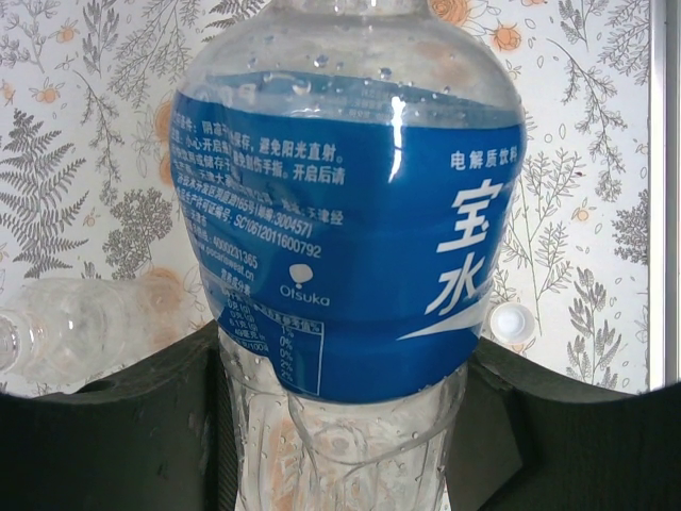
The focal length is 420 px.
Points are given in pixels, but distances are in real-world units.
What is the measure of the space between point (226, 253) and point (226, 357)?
0.044m

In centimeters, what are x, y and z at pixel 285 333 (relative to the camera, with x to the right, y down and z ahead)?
(-0.8, 1.3, 6.9)

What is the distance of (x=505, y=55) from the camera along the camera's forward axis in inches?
12.50

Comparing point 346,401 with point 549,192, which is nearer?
point 346,401

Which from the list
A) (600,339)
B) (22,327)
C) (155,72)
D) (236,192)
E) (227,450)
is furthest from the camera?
(155,72)

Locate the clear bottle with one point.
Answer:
(85, 325)

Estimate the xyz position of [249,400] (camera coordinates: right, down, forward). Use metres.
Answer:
(-0.020, 0.032, 0.093)

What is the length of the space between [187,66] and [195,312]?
21.2cm

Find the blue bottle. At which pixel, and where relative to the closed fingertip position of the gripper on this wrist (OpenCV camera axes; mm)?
[351,245], offset (1, -20, -92)

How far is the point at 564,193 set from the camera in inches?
12.10

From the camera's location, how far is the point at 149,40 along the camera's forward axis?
14.37 inches

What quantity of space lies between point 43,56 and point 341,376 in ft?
1.515

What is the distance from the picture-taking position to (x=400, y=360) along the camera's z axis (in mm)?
68

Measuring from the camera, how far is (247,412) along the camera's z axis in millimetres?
95

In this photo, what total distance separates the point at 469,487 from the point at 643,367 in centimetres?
28.1

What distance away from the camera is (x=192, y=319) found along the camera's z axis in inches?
13.70

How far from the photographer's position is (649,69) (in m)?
0.302

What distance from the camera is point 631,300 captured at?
298 mm

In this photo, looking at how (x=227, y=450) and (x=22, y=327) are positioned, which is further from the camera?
(x=22, y=327)
